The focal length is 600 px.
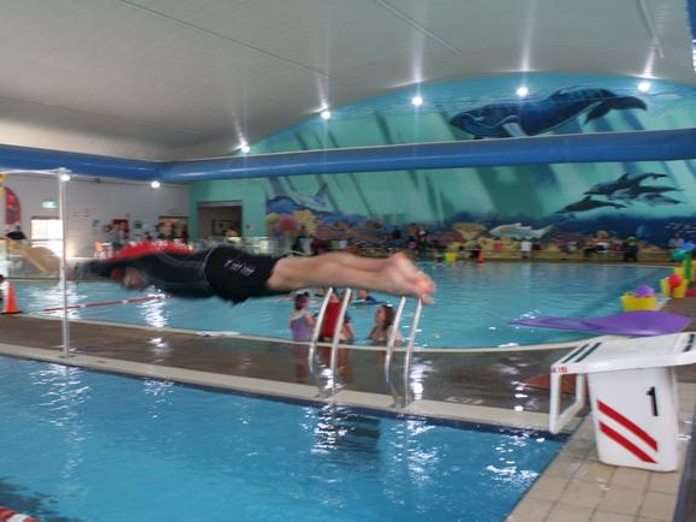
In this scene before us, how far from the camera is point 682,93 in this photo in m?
21.4

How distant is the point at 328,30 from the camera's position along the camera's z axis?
55.0ft

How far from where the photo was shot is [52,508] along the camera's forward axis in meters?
3.48

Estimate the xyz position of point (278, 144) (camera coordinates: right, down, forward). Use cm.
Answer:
(-325, -540, 2782)

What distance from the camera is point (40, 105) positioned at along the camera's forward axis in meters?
18.2

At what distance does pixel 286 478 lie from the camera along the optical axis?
3818 millimetres

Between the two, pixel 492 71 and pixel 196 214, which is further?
pixel 196 214

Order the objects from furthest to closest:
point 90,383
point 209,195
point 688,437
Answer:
point 209,195, point 90,383, point 688,437

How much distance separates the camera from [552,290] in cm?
1418

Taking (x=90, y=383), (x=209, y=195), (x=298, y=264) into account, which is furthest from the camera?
(x=209, y=195)

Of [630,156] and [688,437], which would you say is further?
[630,156]

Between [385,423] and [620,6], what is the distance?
14.2m

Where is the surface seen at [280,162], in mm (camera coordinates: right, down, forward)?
(-2184, -3177, 19391)

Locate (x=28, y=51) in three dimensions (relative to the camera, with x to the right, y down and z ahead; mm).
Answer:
(-7976, -5232, 14873)

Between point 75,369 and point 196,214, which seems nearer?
point 75,369

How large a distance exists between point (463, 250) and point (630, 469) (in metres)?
21.2

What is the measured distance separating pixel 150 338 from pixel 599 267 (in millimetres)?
15746

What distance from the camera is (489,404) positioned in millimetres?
4938

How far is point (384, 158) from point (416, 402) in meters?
13.9

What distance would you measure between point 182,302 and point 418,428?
33.0 ft

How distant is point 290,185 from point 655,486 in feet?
85.3

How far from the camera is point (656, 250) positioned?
21.9m

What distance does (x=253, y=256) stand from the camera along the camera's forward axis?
10.0ft
